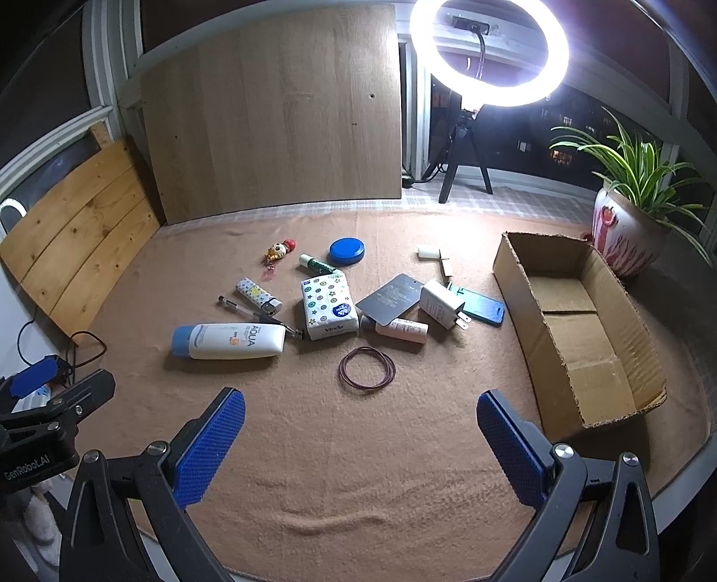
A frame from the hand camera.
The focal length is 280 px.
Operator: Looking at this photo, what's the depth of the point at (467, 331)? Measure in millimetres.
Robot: 294 millimetres.
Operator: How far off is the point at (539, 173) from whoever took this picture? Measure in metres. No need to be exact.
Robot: 0.55 metres.
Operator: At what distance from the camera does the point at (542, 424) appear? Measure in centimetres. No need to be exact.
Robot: 21 centimetres.
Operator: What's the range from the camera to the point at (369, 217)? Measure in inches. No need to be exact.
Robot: 18 inches.
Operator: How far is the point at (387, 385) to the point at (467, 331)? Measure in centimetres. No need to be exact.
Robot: 11 centimetres.
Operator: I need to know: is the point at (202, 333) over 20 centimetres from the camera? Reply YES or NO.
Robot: YES.
